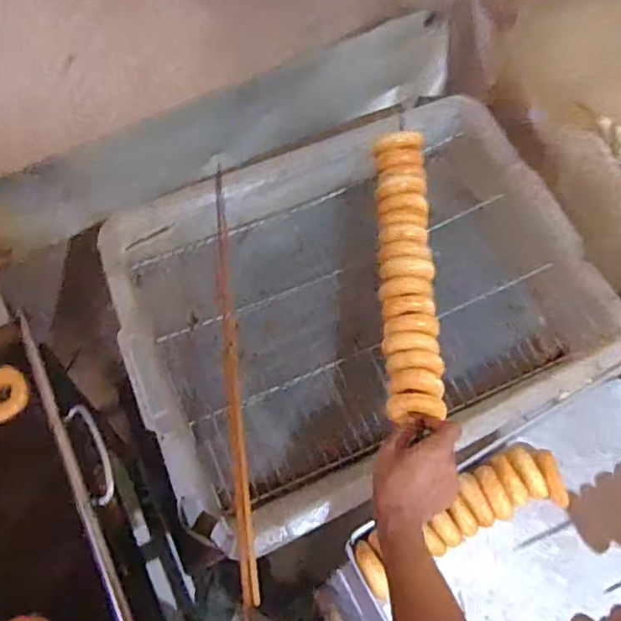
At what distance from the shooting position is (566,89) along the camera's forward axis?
980mm

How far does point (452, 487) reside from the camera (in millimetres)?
701

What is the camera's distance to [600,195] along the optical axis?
3.157 feet

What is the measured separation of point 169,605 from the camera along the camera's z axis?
1355 millimetres

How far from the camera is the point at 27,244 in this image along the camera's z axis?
837 mm

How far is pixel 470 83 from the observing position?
41.13 inches

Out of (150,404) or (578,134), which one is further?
(578,134)

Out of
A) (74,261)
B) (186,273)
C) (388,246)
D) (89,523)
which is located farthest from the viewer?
(74,261)

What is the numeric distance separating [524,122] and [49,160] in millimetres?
783

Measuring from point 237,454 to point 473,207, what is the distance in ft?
1.809

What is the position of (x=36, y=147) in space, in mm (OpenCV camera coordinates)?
(-361, -215, 744)

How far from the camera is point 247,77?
0.871 meters

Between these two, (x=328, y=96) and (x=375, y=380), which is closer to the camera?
(x=375, y=380)

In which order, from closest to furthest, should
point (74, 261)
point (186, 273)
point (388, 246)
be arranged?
point (388, 246) < point (186, 273) < point (74, 261)

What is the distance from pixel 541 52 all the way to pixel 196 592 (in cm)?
131.6

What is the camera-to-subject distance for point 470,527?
793 millimetres

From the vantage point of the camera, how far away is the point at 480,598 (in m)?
0.810

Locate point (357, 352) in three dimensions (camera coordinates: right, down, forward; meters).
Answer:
(0.070, 0.062, 0.915)

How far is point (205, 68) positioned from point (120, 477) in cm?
96.9

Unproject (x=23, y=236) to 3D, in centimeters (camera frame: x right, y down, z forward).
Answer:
(-41.6, -10.7, 82.3)

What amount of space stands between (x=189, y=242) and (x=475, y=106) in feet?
1.655

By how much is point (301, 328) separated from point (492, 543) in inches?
15.35
